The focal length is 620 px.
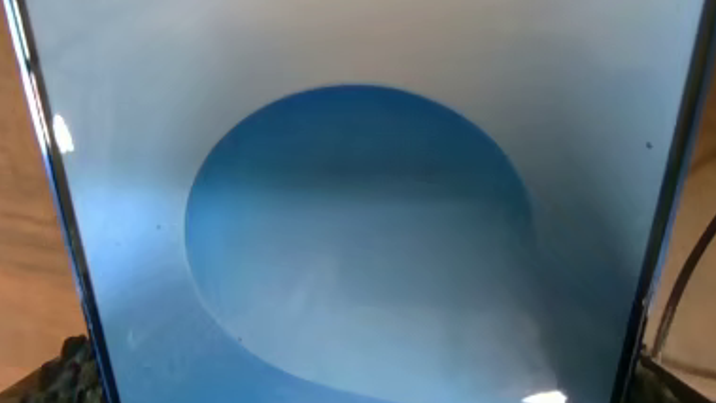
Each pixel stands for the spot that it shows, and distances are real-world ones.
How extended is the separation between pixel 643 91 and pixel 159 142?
0.188ft

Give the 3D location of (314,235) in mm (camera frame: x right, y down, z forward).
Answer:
(-6, 4, 79)

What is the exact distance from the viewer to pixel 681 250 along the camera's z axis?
0.306 m

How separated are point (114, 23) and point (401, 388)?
6.2 cm

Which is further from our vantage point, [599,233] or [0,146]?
[0,146]

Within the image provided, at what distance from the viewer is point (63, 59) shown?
0.071 m

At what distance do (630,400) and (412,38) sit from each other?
0.061m

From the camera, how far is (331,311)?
0.084m

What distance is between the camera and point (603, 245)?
3.07 inches

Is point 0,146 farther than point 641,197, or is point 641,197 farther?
point 0,146

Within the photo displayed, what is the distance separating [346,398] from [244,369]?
0.051 feet

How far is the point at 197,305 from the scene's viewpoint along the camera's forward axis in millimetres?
85

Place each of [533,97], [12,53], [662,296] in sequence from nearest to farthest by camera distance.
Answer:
[533,97] → [12,53] → [662,296]

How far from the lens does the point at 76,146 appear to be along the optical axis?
7.5 cm

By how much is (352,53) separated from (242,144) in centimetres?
1.7

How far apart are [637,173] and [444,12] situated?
0.031 metres

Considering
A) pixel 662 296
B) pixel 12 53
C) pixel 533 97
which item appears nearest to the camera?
pixel 533 97

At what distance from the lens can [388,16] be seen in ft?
0.220

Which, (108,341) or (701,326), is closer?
(108,341)

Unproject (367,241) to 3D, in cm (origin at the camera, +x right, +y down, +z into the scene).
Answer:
(0.1, 0.5, 7.9)

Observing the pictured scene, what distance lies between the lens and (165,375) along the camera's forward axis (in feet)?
0.296

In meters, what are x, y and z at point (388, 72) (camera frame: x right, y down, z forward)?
(0.003, -0.015, 0.070)

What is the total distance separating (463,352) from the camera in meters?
0.087
